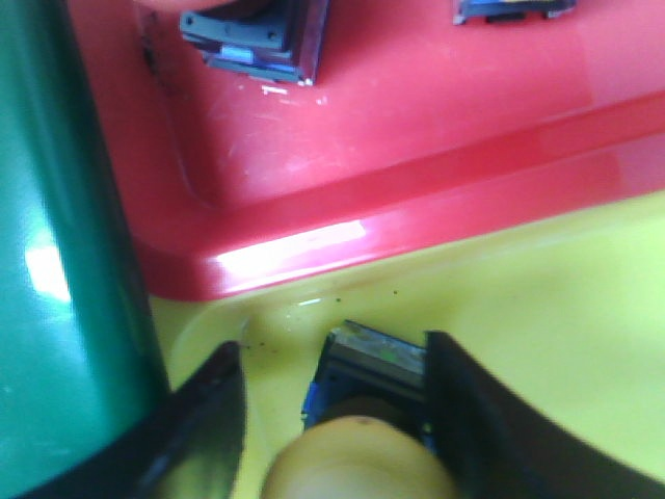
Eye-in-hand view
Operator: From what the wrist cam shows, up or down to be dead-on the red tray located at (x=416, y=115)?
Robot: up
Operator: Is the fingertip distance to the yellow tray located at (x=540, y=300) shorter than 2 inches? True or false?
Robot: false
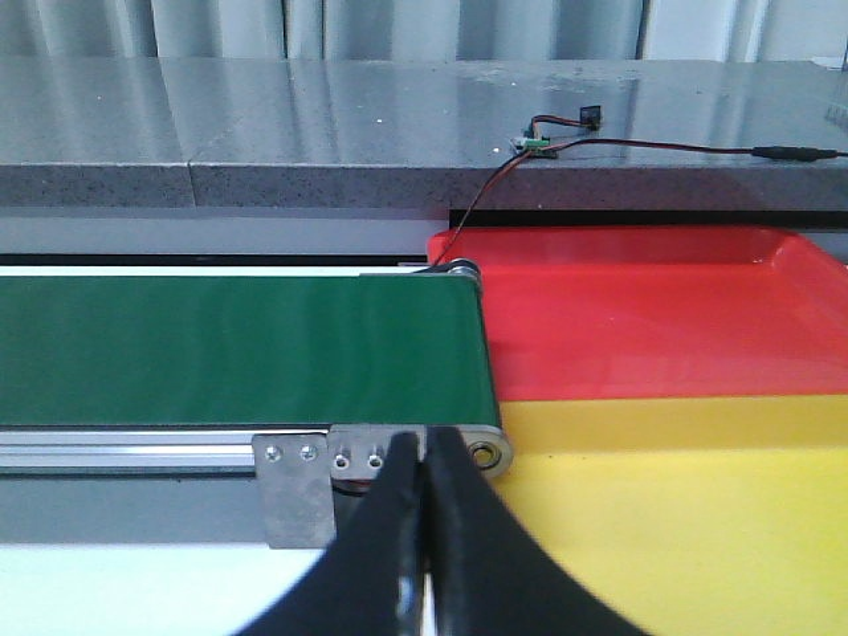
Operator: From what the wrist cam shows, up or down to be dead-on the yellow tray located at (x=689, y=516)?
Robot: down
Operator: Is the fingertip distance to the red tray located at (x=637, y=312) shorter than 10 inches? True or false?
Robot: false
